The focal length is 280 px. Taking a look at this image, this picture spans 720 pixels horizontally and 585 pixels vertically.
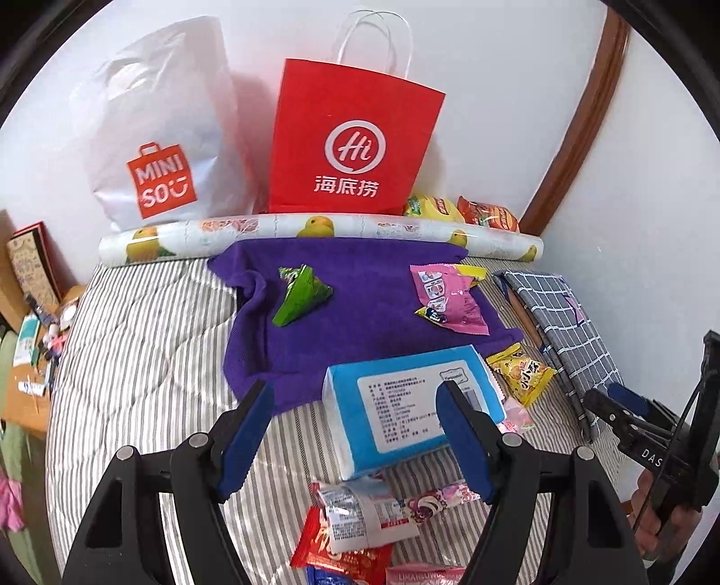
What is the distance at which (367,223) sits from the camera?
38.4 cm

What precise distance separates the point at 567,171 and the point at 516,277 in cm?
41.5

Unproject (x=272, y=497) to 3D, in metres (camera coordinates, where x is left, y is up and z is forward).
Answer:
(0.068, -0.155, 0.186)

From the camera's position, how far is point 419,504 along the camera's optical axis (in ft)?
0.62

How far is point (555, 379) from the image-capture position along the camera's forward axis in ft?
1.13

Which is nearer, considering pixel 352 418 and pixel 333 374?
pixel 352 418

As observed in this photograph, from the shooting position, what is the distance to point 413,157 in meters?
0.36

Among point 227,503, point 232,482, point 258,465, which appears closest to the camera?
point 232,482

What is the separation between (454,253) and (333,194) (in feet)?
0.70

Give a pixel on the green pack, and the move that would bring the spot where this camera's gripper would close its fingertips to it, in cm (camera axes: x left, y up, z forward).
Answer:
[303,295], offset (5.3, 5.2, 15.1)

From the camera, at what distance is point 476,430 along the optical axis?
7.6 cm

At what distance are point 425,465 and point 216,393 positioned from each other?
0.21m

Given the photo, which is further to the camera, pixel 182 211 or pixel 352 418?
pixel 182 211

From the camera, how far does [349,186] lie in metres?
0.38

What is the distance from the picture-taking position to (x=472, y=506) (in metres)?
0.21

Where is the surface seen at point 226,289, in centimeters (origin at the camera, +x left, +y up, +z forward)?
(16.2, 2.9, 32.2)

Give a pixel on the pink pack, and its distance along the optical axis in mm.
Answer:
(450, 297), 321 mm

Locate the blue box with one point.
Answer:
(405,405)

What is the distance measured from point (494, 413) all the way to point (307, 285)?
22.2 centimetres

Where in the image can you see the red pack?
(348,562)

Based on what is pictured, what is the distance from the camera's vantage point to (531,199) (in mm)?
619
